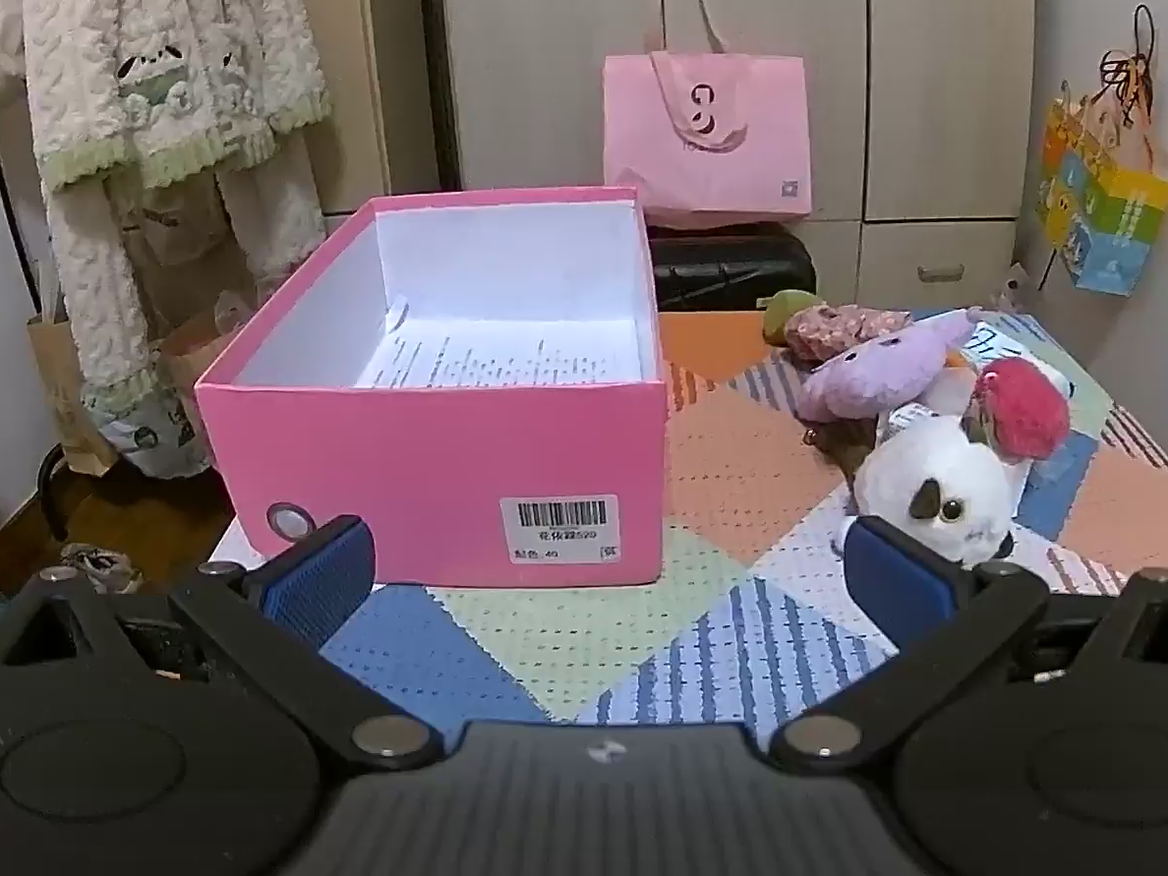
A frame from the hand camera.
1. Set the gripper width for the purple plush located at 885,372: how wide is it? Answer in a sentence.
I'd put it at 3.9 cm.
2. Which is nearest the camera out of the purple plush located at 885,372 and the white plush located at 934,483? Answer in a sentence.
I'd say the white plush.
